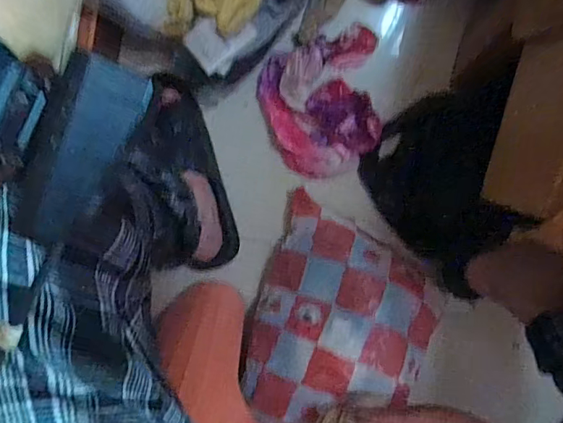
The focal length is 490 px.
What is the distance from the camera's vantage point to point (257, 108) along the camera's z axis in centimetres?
64.2

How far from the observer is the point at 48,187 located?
17.3 centimetres

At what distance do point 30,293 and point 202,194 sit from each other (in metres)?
0.352

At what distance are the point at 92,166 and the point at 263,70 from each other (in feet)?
1.562

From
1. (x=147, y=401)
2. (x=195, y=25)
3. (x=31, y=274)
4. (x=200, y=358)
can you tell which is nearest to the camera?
(x=31, y=274)

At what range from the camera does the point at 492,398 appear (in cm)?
70.9

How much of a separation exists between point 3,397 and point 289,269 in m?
0.401

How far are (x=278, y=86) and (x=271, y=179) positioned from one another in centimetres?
12.4

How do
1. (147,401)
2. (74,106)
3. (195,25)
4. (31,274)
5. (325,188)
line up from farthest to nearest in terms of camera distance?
(325,188)
(195,25)
(147,401)
(31,274)
(74,106)

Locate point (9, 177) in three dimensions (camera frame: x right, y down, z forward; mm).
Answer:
(-95, -12, 171)

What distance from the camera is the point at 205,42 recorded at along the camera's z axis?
0.567 meters

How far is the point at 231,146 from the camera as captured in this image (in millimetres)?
652

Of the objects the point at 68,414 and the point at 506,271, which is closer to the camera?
the point at 68,414

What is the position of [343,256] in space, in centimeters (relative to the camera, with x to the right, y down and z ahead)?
(7.2, 5.2, 57.1)

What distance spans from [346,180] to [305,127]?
0.087m

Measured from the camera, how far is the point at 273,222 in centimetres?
67.3

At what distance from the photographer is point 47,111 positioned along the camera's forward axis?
0.561 ft

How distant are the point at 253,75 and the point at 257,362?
1.166ft

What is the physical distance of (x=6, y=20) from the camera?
0.535 feet

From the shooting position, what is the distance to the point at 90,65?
0.558 ft

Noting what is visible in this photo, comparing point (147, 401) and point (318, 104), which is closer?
point (147, 401)

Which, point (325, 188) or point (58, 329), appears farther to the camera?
point (325, 188)

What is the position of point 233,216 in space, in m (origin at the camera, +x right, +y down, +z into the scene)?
(-0.065, 0.007, 0.665)
